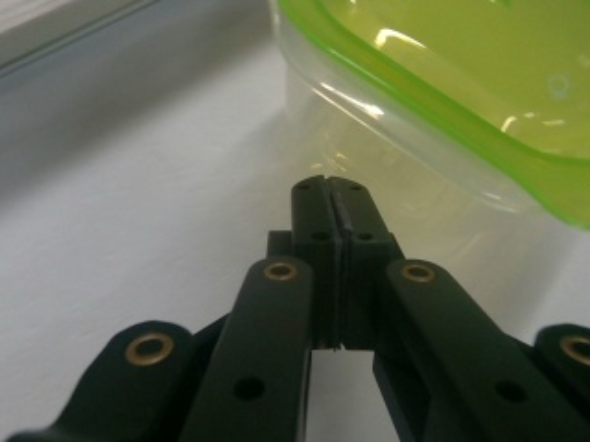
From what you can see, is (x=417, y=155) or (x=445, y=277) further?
(x=417, y=155)

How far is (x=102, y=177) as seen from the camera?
0.402 ft

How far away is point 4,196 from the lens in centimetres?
11.6

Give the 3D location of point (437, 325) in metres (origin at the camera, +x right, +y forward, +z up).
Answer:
(0.023, 0.063, -0.016)

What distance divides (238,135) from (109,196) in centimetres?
4.5

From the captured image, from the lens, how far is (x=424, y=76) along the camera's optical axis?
0.531ft

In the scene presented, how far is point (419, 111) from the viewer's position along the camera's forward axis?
0.461ft

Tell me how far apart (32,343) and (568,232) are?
0.566 ft

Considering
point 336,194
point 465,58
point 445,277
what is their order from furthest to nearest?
point 465,58, point 336,194, point 445,277

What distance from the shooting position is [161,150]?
0.13m

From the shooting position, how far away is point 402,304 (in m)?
0.07

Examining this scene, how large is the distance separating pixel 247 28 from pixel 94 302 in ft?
0.38

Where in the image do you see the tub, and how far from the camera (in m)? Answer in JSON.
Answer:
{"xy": [498, 102], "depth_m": 0.167}

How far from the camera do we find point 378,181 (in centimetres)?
13.1

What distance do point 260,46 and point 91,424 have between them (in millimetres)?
139

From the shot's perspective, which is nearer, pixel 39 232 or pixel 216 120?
pixel 39 232

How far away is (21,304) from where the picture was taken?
0.345 feet

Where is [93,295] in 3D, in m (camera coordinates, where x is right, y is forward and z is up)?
(-0.055, 0.109, -0.020)
